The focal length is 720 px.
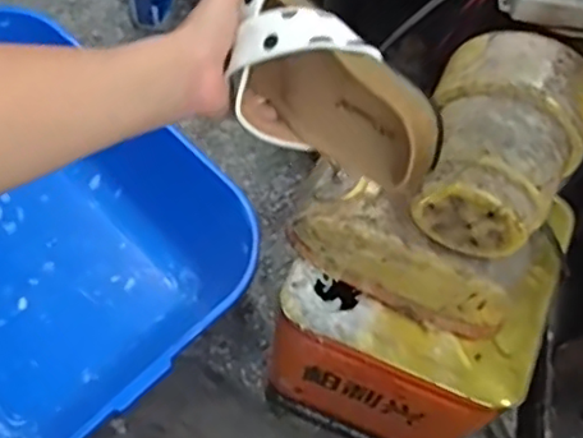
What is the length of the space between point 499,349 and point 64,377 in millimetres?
588

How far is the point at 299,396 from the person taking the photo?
86.5 cm

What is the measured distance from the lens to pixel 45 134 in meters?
0.389

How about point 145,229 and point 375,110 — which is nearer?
point 375,110

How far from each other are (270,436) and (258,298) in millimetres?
195

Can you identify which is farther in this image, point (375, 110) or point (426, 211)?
point (426, 211)

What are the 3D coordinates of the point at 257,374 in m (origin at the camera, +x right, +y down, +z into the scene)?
(-0.048, 0.217, 0.997)

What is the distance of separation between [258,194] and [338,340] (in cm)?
49.8

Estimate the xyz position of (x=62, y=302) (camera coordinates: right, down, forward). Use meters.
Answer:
(-0.330, 0.119, 1.015)

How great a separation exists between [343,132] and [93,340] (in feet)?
2.000

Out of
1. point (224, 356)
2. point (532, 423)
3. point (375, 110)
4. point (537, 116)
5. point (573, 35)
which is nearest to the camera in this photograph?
point (375, 110)

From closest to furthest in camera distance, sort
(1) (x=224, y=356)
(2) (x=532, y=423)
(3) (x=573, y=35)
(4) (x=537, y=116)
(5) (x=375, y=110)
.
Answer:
(5) (x=375, y=110)
(4) (x=537, y=116)
(3) (x=573, y=35)
(2) (x=532, y=423)
(1) (x=224, y=356)

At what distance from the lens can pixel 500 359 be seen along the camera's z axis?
2.198ft

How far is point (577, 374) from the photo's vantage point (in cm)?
88.0

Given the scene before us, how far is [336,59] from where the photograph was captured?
18.75 inches

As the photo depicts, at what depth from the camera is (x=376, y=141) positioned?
0.498m

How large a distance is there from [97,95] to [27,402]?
0.667 meters

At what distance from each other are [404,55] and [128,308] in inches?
20.17

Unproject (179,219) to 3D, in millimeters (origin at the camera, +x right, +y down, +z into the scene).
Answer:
(-167, 0, 1063)

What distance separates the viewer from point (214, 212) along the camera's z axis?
3.444 feet

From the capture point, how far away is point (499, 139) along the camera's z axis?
0.538 meters

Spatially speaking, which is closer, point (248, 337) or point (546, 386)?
point (546, 386)

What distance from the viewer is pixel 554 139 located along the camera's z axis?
21.72 inches
